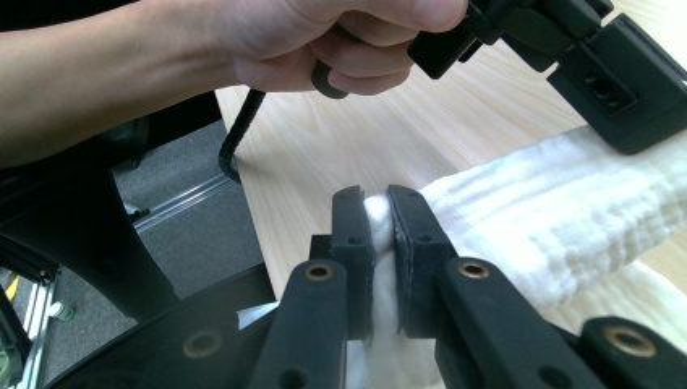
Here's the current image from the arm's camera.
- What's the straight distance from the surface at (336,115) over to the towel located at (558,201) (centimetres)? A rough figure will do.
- Approx. 22 centimetres.
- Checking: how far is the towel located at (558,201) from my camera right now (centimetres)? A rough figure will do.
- Approx. 10 centimetres.
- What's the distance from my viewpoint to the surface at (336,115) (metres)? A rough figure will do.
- Approx. 0.30 metres.
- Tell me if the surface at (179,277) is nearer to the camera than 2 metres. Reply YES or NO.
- YES.
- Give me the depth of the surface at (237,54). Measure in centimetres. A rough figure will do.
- Approx. 18 centimetres.
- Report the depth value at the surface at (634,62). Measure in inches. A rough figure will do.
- Approx. 4 inches.
